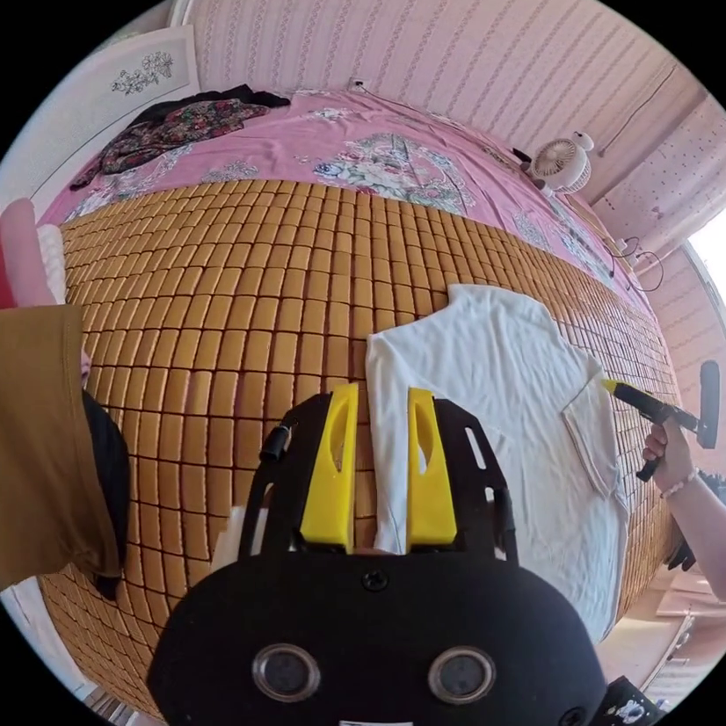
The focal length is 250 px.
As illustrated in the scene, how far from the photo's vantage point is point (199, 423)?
0.173 m

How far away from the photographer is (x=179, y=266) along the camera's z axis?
22.4 centimetres

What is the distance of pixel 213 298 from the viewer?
0.707 ft

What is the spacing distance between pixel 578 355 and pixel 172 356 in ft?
1.712

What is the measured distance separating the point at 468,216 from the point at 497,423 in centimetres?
36.7

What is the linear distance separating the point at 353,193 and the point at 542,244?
414 mm

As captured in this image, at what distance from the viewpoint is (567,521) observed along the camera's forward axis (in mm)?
191

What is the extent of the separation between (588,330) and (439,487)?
0.492 metres

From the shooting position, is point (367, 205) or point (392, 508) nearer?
point (392, 508)

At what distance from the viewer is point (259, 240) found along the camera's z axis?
0.840 ft

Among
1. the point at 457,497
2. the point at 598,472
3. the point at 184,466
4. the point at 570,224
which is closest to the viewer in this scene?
the point at 457,497

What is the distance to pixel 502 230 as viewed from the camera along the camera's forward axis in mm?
386

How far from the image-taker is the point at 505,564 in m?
0.040

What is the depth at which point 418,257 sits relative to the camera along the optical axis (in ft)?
0.976

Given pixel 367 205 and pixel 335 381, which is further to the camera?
pixel 367 205

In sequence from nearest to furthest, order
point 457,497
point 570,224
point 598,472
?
point 457,497, point 598,472, point 570,224

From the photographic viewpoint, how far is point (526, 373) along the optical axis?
257 mm

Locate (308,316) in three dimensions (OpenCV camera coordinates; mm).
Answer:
(-51, -43, 228)

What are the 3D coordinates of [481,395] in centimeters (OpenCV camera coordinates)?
(12.1, 3.2, 23.3)

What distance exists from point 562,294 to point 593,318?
0.354 feet

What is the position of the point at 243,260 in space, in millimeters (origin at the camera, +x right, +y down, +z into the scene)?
(-130, -111, 241)

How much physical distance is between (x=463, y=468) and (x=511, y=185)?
0.821 metres

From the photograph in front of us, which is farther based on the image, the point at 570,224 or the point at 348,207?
the point at 570,224
